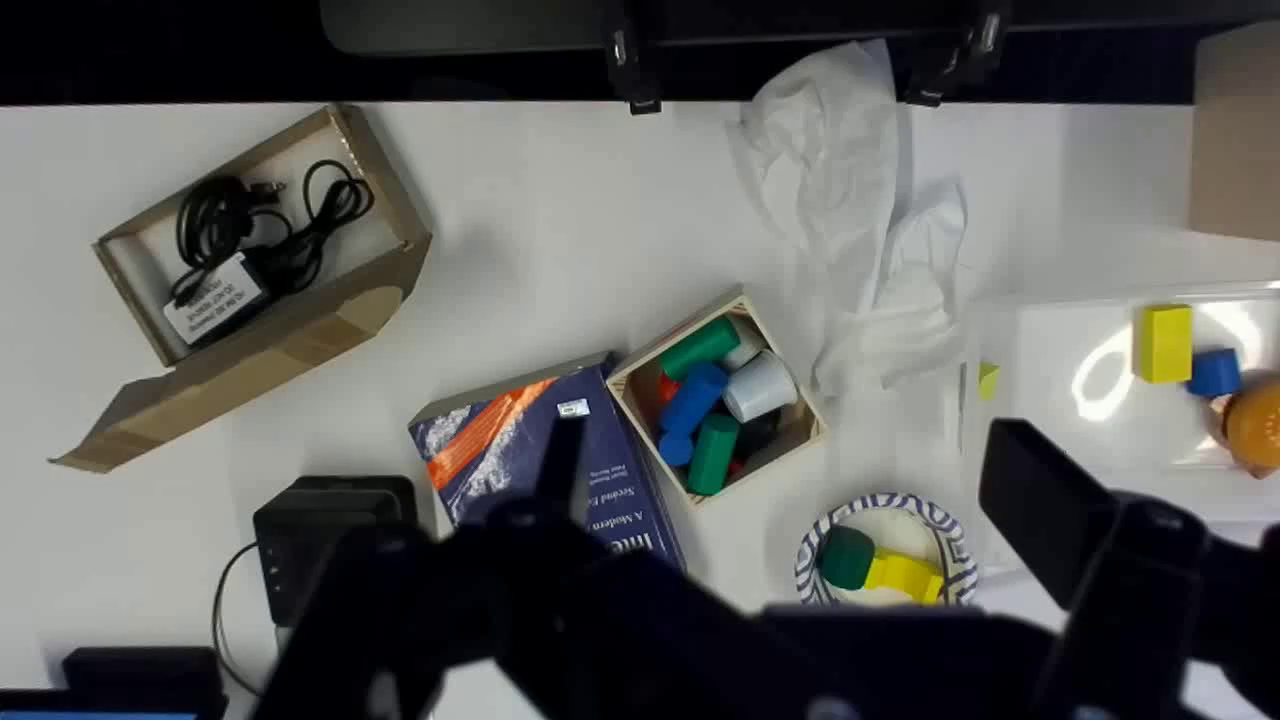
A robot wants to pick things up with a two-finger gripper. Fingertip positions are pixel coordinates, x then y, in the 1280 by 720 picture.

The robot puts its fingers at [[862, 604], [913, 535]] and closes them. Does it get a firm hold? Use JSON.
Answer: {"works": true}

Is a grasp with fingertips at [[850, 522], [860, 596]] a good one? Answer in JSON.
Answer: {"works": true}

